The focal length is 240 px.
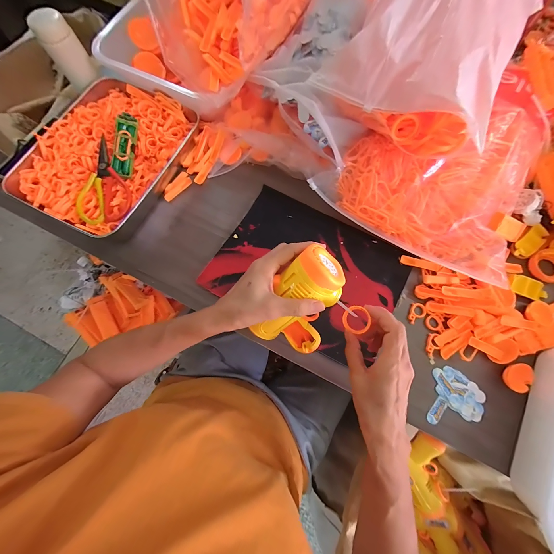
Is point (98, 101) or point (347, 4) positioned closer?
point (347, 4)

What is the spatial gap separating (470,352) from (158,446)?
44.4 centimetres

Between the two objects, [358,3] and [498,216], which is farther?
[358,3]

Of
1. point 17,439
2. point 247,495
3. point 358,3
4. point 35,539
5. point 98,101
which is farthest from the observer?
point 98,101

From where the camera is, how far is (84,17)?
723 millimetres

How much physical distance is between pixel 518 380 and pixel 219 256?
1.680ft

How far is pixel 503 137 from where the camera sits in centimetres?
34.0

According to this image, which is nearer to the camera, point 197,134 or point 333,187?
point 333,187

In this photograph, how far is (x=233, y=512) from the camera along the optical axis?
0.210 m

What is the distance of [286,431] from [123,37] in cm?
84.6

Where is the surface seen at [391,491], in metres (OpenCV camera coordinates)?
(0.117, 0.219, 0.241)

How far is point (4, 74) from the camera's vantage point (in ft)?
2.213

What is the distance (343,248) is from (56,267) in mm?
1528

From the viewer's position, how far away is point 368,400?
246 mm

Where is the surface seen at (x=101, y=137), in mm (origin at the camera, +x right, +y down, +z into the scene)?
(-324, -257, 434)

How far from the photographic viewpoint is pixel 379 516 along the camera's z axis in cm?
25.5

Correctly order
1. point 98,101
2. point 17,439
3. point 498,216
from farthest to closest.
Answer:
1. point 98,101
2. point 498,216
3. point 17,439

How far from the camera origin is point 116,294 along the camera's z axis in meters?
0.577

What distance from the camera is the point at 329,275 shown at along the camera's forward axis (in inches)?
9.49

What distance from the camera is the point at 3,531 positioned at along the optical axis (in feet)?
0.454

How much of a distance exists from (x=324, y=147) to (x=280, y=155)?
3.25 inches

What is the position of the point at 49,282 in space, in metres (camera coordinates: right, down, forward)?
(-1.208, 0.030, 1.248)

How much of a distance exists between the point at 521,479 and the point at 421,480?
0.229m
